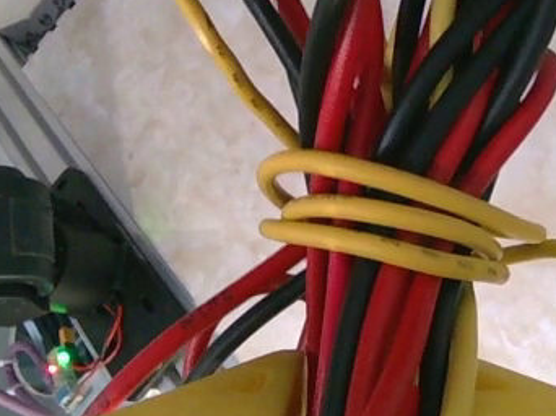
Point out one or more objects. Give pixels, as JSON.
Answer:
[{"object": "yellow wire", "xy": [390, 216]}, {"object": "cables", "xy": [407, 103]}]

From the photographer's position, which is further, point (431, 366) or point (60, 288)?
point (60, 288)

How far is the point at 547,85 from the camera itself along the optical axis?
8.1 centimetres

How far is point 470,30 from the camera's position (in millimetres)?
73

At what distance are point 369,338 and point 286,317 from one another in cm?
36.9

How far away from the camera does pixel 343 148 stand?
0.08 meters

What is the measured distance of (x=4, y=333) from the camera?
0.58 m

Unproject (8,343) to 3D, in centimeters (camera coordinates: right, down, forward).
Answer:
(-21.7, 10.9, 56.5)

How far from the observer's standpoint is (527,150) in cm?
37.8

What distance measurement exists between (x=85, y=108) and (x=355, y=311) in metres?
0.55

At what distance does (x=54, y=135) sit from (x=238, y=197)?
0.705ft

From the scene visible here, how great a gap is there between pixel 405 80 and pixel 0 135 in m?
0.62

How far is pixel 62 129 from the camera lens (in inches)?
23.40

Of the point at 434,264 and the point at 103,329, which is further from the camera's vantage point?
the point at 103,329

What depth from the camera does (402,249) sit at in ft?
0.24

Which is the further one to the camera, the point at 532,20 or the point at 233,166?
the point at 233,166

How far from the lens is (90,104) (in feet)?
1.92

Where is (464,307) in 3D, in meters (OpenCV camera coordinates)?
(0.023, 0.012, 0.079)
